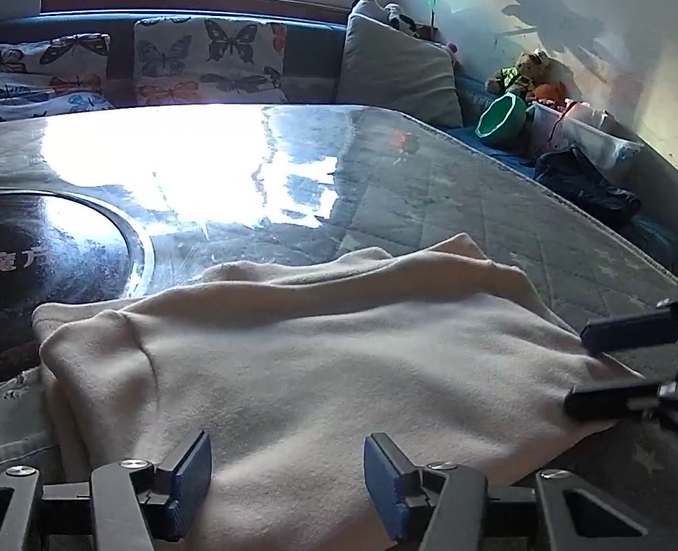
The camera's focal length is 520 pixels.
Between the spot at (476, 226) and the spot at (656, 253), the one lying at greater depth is the spot at (656, 253).
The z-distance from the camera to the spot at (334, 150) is 55.3 cm.
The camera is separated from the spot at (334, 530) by 14.8 cm.
